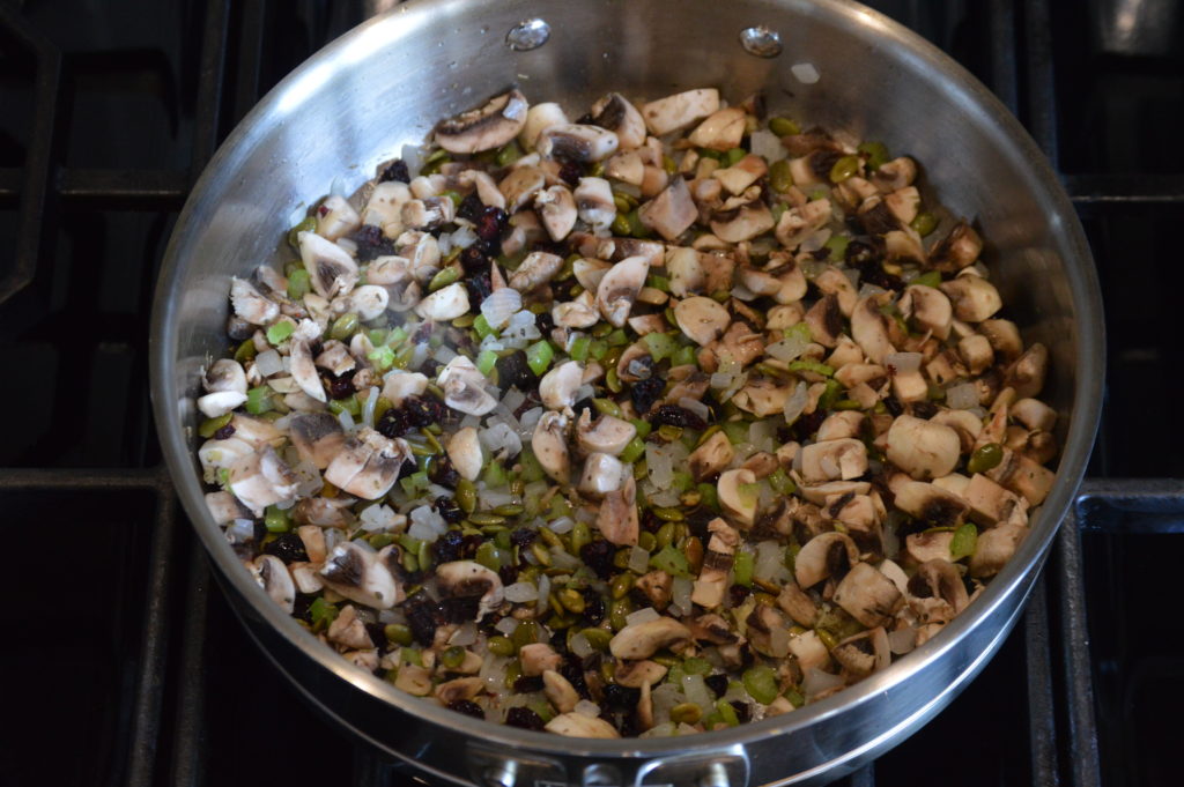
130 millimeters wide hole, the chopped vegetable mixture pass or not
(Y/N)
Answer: N.
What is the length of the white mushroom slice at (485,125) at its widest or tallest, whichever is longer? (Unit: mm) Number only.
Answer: 32
